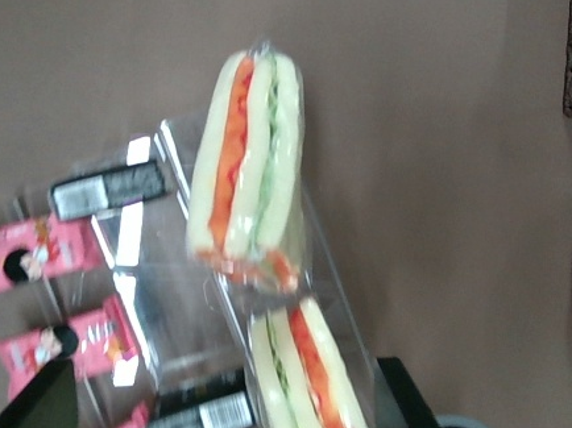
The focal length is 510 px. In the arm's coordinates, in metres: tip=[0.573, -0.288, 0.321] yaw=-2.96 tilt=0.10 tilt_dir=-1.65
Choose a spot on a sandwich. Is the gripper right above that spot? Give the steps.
Sandwich: at (245, 173)
Spot straight below the gripper: (238, 284)
Offset right in the picture ~ 0.006 m
Offset up in the picture ~ 0.058 m
Picture right, in the arm's axes = (cos(yaw), sin(yaw)) = (cos(-2.96), sin(-2.96)) = (-0.984, -0.181)
Picture up, in the arm's axes = (-sin(yaw), cos(yaw)) = (0.181, -0.984)
Move = offset right * picture right + offset up * picture up = 0.006 * (-0.984, -0.181) + 0.058 * (0.181, -0.984) = (0.005, -0.058) m
Goal = tip + move = (0.573, -0.288) + (0.005, -0.058) = (0.578, -0.346) m
Distance to move = sqrt(0.005**2 + (-0.058)**2) = 0.058 m
Lined up (within 0.02 m)? 0.058 >= 0.02, so no
